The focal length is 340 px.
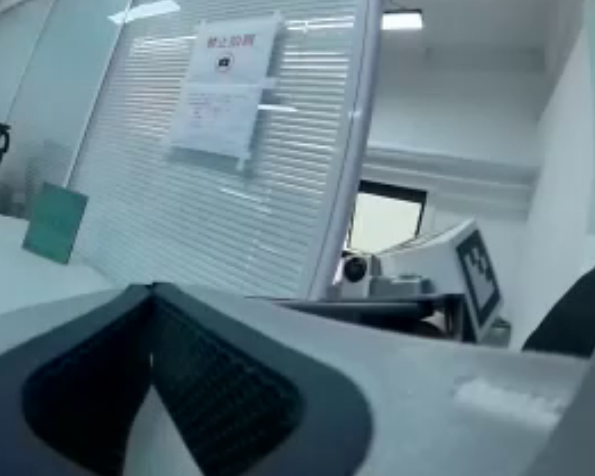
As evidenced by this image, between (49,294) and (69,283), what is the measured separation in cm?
14.0

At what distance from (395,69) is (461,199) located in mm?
1602

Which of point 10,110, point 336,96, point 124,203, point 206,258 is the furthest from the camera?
point 10,110

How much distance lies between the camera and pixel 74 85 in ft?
4.592

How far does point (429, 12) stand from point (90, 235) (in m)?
3.712

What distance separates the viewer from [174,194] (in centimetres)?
108.1

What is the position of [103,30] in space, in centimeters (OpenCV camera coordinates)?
(-94.6, -104.5, 134.0)

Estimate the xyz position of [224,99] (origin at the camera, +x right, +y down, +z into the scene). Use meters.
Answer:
(-0.212, -0.432, 1.018)

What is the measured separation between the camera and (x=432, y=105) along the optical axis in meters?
3.754

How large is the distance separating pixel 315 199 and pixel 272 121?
259 millimetres

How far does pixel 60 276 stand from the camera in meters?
0.926

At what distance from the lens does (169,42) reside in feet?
3.726

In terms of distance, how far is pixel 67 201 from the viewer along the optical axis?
100.3cm

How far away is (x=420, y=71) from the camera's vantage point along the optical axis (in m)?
3.773

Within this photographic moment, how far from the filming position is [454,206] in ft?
13.039

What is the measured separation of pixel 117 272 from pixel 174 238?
28.4 cm

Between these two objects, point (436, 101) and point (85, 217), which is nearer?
point (85, 217)

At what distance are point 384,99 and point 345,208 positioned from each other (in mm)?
3487

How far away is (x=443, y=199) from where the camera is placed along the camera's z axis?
158.34 inches

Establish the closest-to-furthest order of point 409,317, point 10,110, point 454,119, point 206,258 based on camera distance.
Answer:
point 409,317 < point 206,258 < point 10,110 < point 454,119

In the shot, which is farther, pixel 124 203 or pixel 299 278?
pixel 124 203

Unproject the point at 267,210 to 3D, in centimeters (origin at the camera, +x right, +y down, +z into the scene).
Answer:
(-7.8, -7.2, 96.4)

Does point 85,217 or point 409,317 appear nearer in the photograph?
point 409,317
